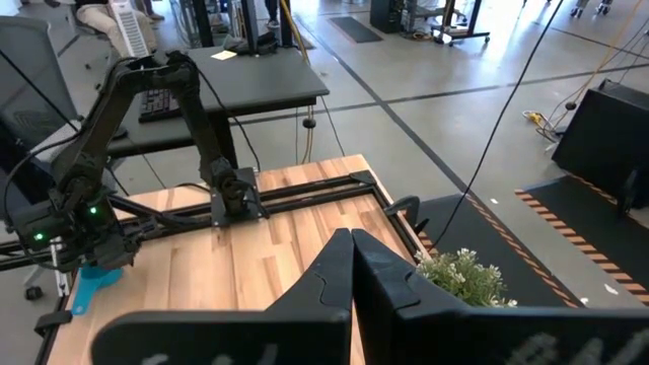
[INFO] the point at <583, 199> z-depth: 7 ft
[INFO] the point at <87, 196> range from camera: 2 ft
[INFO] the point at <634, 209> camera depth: 7 ft
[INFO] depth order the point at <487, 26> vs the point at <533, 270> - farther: the point at <487, 26>
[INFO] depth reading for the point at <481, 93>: 11 ft
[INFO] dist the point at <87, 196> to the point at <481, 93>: 12 ft
